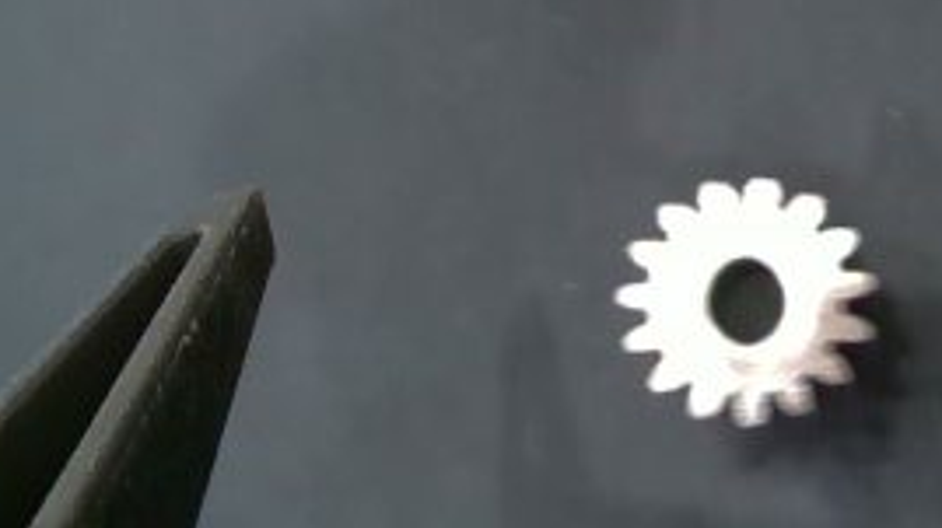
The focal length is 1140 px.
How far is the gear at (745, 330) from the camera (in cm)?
19.9
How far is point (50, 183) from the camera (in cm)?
24.7
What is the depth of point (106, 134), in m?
0.245
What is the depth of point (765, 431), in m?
0.216
